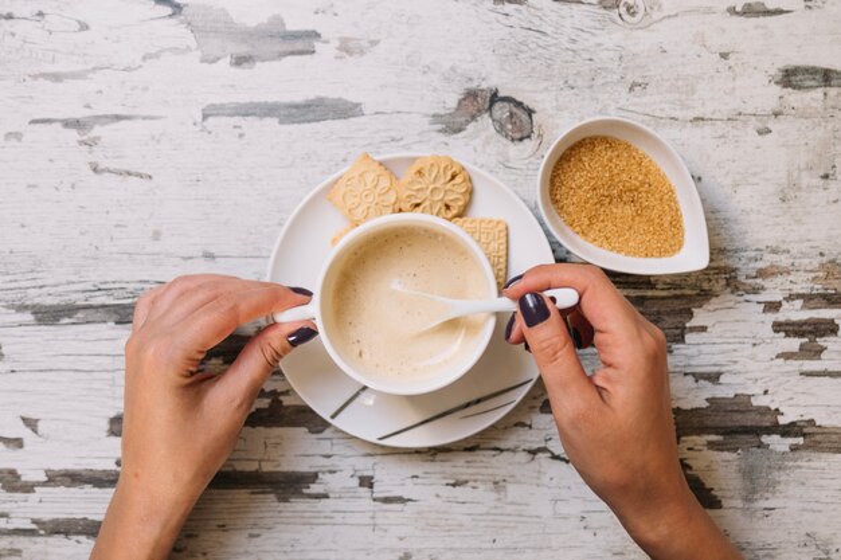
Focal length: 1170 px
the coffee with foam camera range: 73.6 cm
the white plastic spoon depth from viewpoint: 68.6 cm
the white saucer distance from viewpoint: 74.7 cm
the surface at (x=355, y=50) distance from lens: 78.3 cm
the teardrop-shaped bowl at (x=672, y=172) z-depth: 76.1 cm
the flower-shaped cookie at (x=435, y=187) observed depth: 73.1 cm
